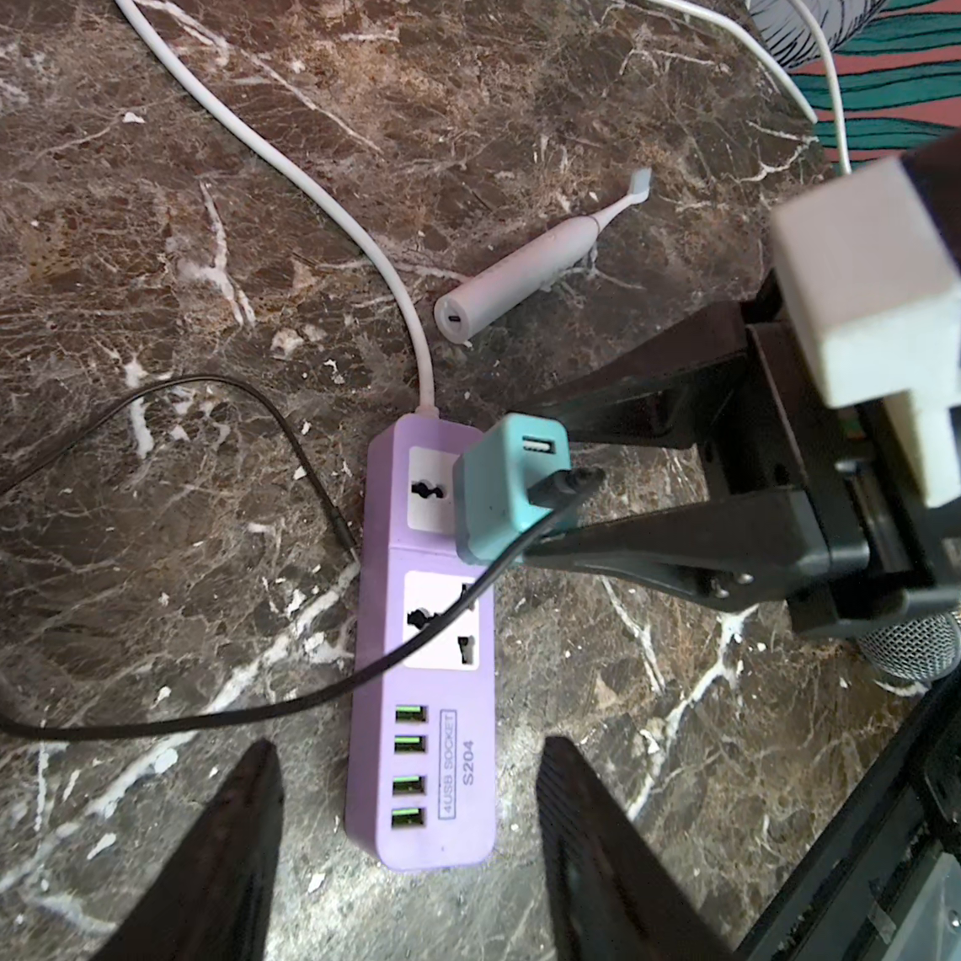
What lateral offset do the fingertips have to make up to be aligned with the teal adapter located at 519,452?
Roughly 1.4 in to the right for the teal adapter located at 519,452.
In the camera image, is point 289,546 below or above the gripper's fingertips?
In the camera image, point 289,546 is above the gripper's fingertips.
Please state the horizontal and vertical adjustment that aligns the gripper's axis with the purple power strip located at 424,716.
To center the purple power strip located at 424,716 on the tool axis, the gripper moves 0.2 in to the right and 3.6 in down.
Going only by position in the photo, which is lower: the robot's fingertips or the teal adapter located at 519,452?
In the photo, the robot's fingertips appear lower than the teal adapter located at 519,452.
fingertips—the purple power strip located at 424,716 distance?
4.9 in.
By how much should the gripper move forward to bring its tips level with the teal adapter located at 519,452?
Approx. 4.0 in.
